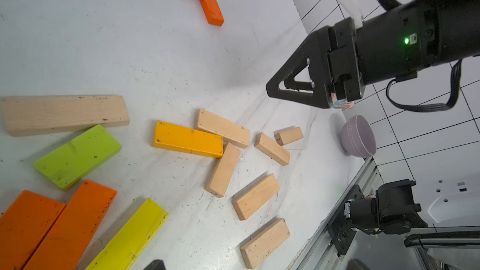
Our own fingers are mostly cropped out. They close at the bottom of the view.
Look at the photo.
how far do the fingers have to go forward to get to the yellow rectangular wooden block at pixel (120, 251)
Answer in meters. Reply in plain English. The forward distance from the fingertips along the gripper's pointing direction to the yellow rectangular wooden block at pixel (120, 251) is 0.064 meters.
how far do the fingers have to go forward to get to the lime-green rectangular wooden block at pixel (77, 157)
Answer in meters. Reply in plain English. The forward distance from the fingertips along the gripper's pointing direction to the lime-green rectangular wooden block at pixel (77, 157) is 0.100 meters.
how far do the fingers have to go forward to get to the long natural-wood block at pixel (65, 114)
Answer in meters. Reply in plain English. The forward distance from the fingertips along the gripper's pointing direction to the long natural-wood block at pixel (65, 114) is 0.120 meters.
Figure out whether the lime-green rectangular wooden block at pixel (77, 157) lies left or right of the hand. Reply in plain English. Relative to the end effector, the lime-green rectangular wooden block at pixel (77, 157) falls on the left.
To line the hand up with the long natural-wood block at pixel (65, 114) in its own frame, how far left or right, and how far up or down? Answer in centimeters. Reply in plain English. The sideways and vertical offset from the gripper's axis to the long natural-wood block at pixel (65, 114) is 17.6 centimeters left and 3.9 centimeters up.
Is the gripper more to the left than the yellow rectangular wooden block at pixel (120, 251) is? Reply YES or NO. NO
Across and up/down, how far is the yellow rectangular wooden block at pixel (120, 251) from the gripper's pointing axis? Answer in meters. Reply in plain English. To line the gripper up with the yellow rectangular wooden block at pixel (120, 251) in its own frame, it should move 0.122 meters left and 0.068 meters down.
